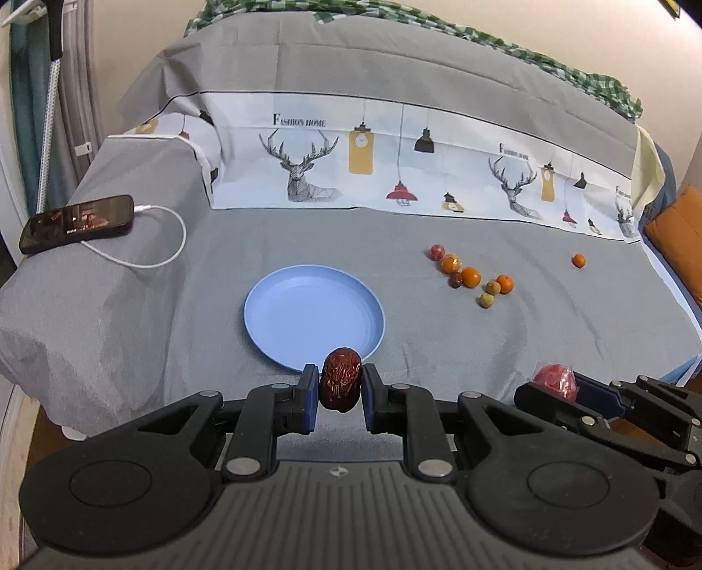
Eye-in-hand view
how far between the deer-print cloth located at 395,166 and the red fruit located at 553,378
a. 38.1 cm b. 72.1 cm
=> b. 72.1 cm
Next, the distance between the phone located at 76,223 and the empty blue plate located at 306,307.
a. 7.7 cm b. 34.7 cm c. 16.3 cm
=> b. 34.7 cm
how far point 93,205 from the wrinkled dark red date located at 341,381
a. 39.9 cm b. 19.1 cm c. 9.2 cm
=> a. 39.9 cm
